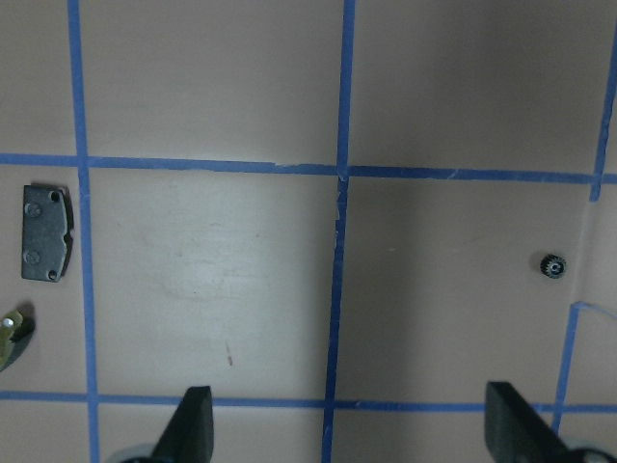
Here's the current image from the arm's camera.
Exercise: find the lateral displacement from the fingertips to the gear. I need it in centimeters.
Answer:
right: 22.1 cm
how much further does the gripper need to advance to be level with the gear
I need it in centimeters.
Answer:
27.7 cm
